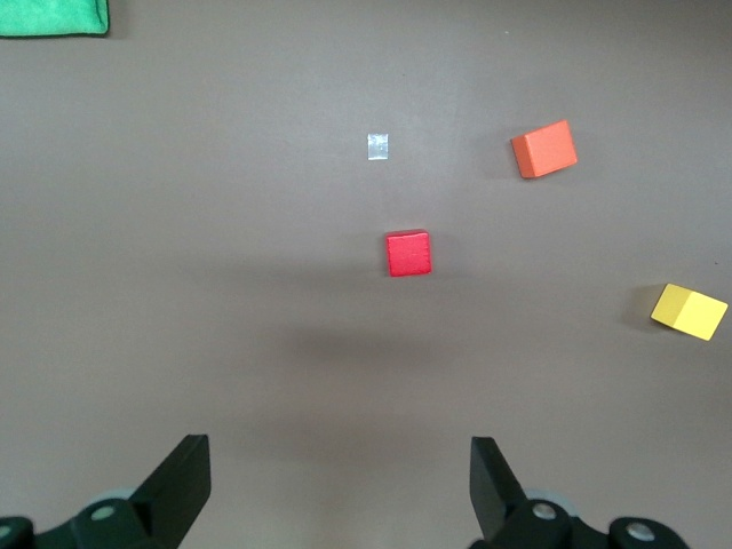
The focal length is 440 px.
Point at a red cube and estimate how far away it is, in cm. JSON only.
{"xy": [408, 253], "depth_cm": 52.0}
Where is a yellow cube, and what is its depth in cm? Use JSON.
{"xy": [690, 312], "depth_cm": 51.6}
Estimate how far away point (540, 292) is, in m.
0.56
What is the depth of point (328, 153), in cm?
52.7
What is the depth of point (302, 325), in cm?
56.8
